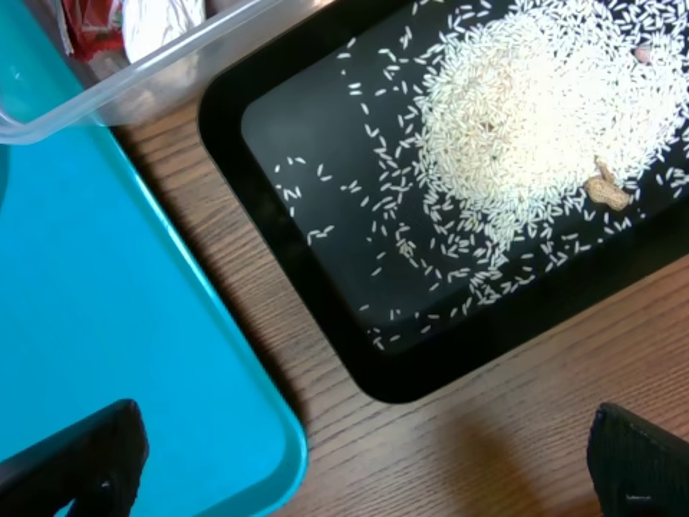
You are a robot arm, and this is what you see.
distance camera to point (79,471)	3.0 inches
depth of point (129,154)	10.1 inches
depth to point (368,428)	11.5 inches
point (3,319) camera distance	10.9 inches
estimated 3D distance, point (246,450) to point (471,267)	7.0 inches
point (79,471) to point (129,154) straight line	8.5 inches
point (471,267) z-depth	10.4 inches
